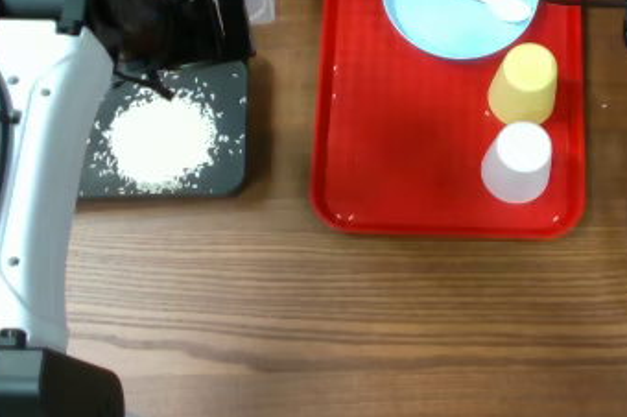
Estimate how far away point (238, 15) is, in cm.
67.3
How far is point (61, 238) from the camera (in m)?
0.459
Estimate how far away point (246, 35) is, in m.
0.673
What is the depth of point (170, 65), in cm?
65.7
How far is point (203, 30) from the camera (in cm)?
65.5
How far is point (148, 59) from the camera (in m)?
0.631
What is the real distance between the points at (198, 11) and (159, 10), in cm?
5.6
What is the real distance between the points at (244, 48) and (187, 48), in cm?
4.5
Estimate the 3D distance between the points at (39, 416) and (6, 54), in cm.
19.3
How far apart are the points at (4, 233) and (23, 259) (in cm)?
1.7
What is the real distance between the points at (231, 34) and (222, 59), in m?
0.026
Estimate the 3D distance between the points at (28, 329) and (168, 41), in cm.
28.0
